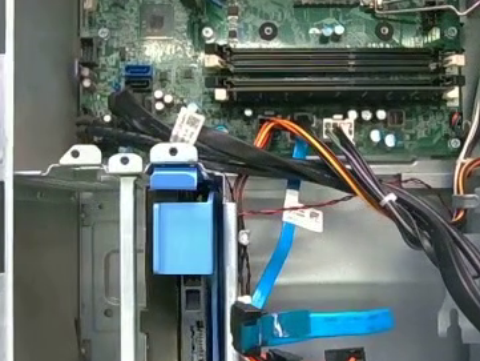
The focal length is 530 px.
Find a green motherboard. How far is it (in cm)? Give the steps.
Location: (254, 28)
Edge pixels: (81, 14), (456, 14)
Size in the image = 456 - 81 = 375 px
True size ≈ 24.1 cm
Distance from the camera = focal length * true size / size in the image = 530 * 24.1 / 375 = 34.1 cm
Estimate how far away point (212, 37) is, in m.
0.338
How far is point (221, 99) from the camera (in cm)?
31.5
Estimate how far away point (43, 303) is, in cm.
27.3
